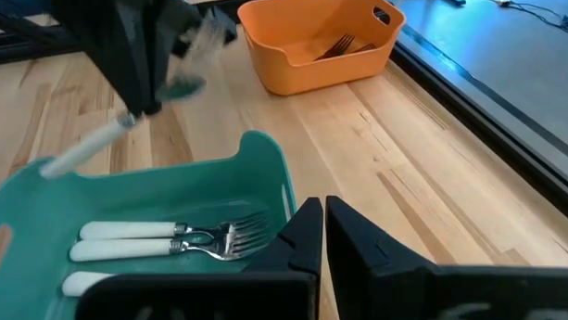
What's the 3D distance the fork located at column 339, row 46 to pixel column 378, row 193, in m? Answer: 0.283
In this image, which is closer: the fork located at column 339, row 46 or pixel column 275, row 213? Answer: pixel column 275, row 213
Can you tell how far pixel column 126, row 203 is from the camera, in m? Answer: 0.283
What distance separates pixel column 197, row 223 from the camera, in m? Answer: 0.281
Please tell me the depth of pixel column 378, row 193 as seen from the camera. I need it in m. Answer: 0.299
